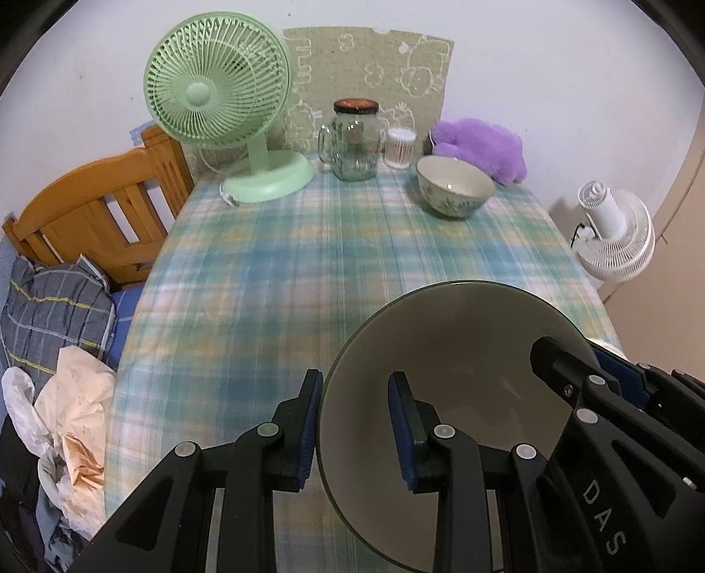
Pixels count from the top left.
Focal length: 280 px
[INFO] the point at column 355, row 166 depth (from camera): 43.7 cm.
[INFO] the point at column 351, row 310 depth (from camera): 30.2 cm.
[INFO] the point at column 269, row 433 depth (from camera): 7.0 cm.
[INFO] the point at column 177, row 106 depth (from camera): 24.6 cm.
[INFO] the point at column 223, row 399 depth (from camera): 23.4 cm.
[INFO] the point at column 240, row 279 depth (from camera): 32.5 cm.
